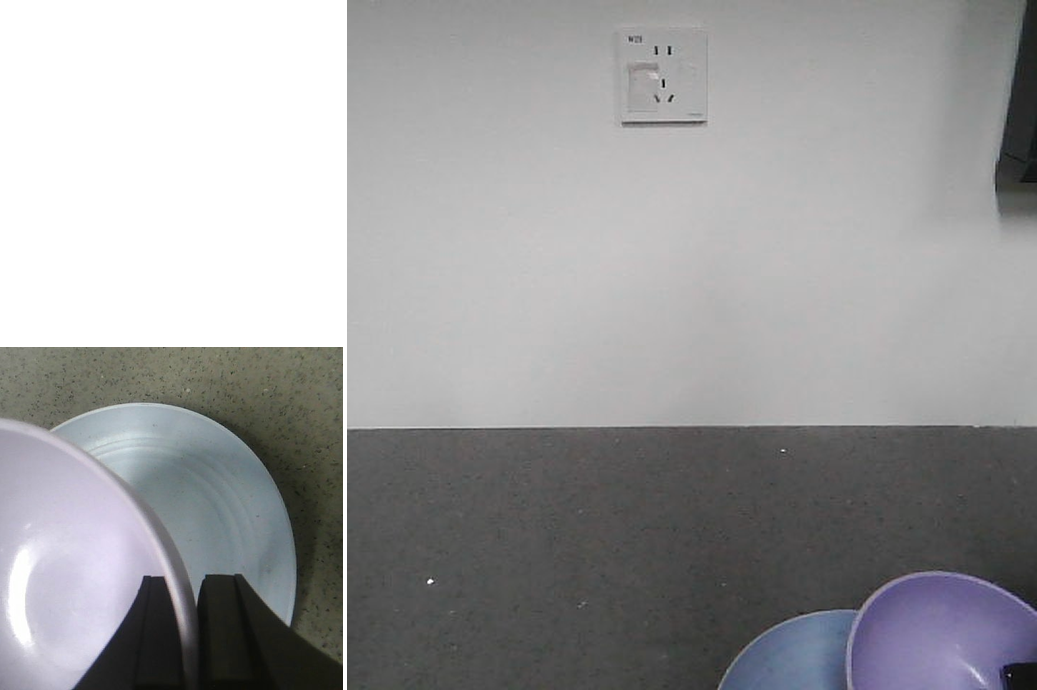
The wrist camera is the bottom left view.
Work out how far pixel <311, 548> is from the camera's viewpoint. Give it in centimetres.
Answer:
Roughly 20.8 centimetres from the viewpoint.
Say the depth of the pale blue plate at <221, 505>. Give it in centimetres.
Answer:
Maybe 22.2 centimetres.
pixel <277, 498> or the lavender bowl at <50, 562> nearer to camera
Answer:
The lavender bowl at <50, 562> is closer to the camera.
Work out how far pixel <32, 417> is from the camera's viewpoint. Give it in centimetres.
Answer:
The camera is 31.4 centimetres from pixel <32, 417>.
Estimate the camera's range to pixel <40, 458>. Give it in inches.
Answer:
Depth: 4.9 inches.
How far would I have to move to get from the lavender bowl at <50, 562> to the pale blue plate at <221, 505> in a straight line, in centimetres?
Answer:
Around 10.8 centimetres.
